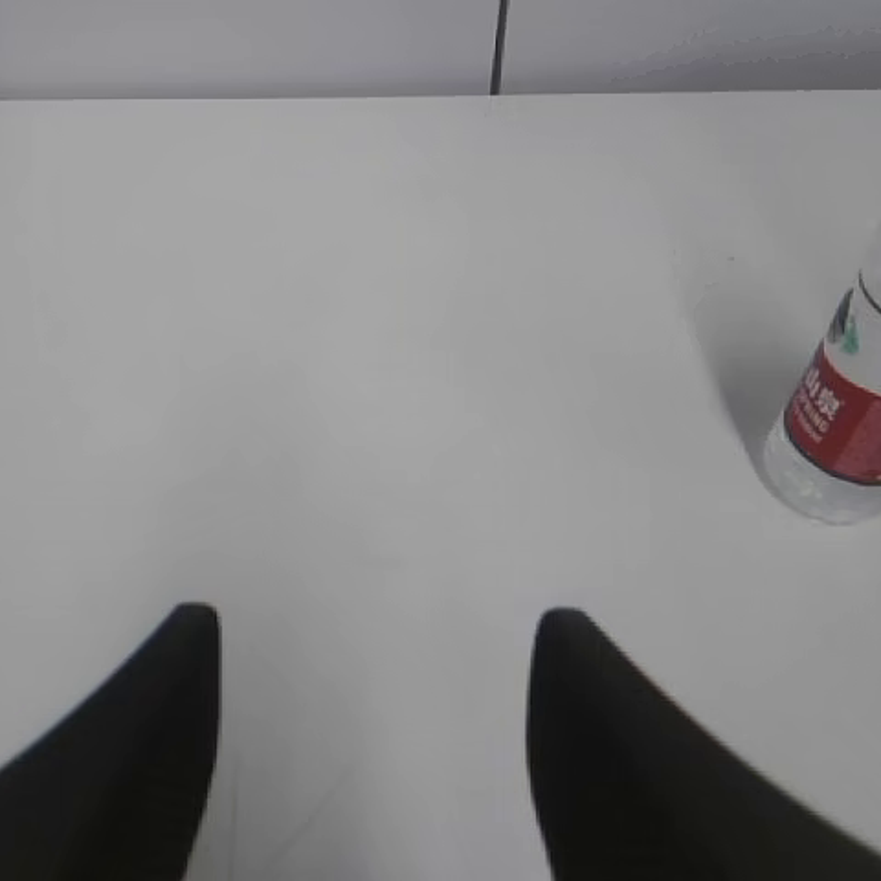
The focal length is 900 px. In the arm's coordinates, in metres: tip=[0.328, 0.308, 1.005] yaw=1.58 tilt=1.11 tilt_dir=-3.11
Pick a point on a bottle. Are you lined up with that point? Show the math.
Bottle: pixel (867, 413)
Going straight down, the gripper lands: below the picture
Error right in the picture ≈ 0.193 m
Error up in the picture ≈ 0.192 m
Picture right, in the arm's axes = (cos(yaw), sin(yaw)) = (cos(1.58), sin(1.58)) = (-0.009, 1.000)
Picture up, in the arm's axes = (-sin(yaw), cos(yaw)) = (-1.000, -0.009)
Move = error right · picture right + error up · picture up = 0.193 · (-0.009, 1.000) + 0.192 · (-1.000, -0.009) = (-0.194, 0.191) m
New position = tip + move = (0.328, 0.308) + (-0.194, 0.191) = (0.134, 0.499) m
Distance to move = √((-0.194)² + 0.191²) = 0.272 m
Lined up (within 0.02 m)? 0.272 ≥ 0.02, so no
